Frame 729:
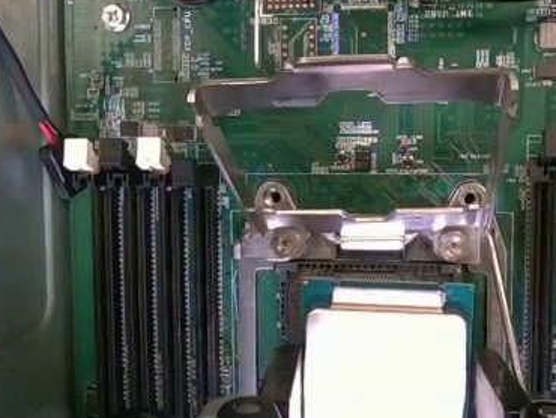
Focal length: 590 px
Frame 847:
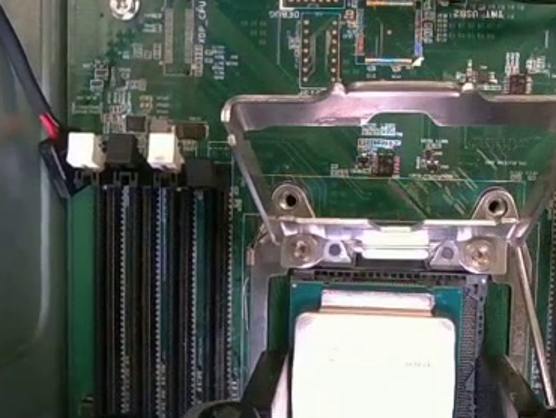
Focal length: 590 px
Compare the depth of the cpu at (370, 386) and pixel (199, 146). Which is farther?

Pixel (199, 146).

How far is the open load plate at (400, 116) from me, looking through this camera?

About 157 mm.

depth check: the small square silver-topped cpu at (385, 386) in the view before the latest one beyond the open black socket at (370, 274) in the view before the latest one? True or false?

False.

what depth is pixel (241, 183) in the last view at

About 164 mm.

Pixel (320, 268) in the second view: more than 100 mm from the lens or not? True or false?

True.

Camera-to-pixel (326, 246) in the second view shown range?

About 156 mm.

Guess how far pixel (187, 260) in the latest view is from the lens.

About 165 mm.

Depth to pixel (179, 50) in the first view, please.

About 175 mm.

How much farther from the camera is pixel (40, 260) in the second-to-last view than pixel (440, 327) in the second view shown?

37 mm.

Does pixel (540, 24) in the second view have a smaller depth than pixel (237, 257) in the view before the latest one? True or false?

True.

